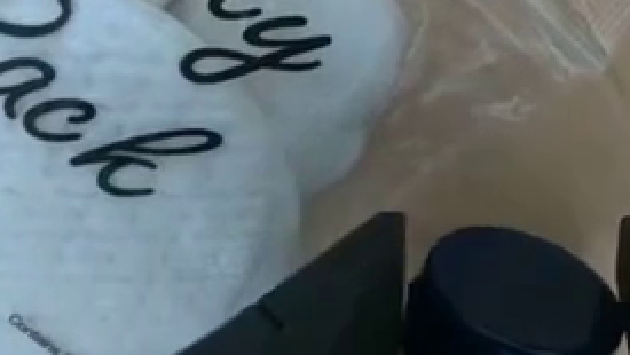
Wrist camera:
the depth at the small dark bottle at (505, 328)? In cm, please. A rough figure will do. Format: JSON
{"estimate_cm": 9}
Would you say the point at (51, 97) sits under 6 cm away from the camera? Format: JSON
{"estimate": false}
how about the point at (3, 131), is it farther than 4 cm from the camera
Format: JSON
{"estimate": true}
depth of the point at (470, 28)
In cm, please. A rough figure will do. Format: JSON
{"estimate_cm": 11}
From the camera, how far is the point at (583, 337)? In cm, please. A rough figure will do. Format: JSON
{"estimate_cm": 9}
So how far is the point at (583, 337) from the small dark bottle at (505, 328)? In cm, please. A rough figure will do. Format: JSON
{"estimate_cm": 1}
